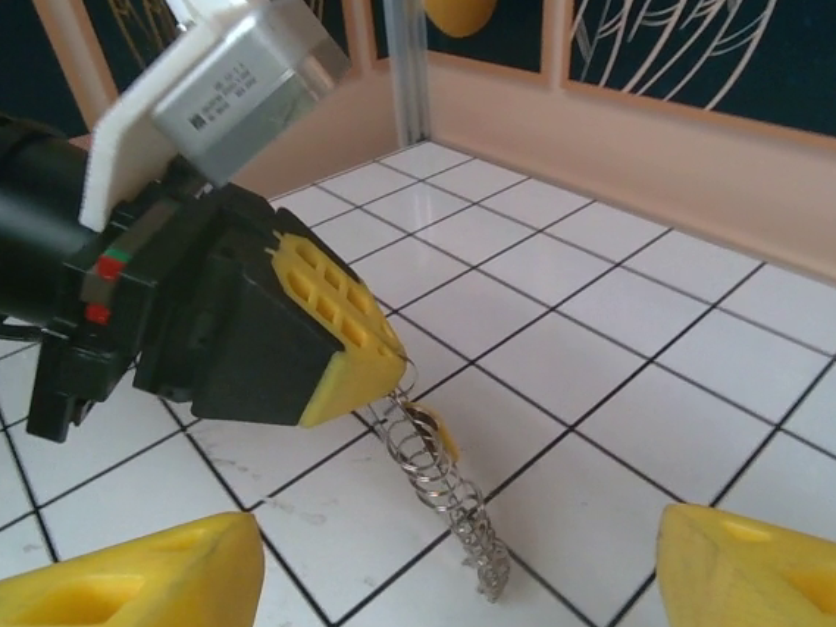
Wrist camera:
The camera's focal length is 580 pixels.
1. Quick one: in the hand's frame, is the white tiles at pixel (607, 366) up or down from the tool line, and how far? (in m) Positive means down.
0.159
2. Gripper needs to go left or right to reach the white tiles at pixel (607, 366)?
right
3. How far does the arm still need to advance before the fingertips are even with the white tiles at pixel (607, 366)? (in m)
0.326
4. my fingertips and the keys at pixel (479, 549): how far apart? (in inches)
9.8
